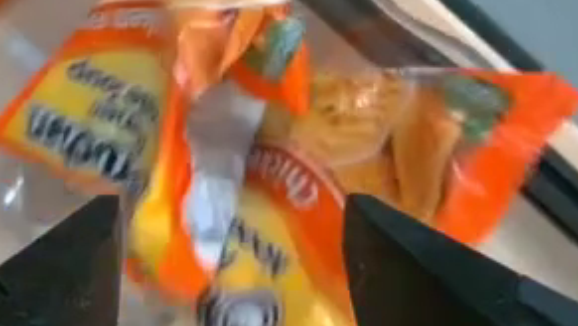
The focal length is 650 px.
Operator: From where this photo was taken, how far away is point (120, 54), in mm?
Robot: 216 mm
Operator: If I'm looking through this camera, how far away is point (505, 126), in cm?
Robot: 17.0 cm
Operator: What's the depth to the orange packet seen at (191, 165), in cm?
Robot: 18.2 cm
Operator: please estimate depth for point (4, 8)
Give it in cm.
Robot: 25.5 cm
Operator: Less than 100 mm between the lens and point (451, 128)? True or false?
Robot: False
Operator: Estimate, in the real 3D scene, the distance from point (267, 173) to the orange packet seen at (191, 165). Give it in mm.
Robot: 23 mm
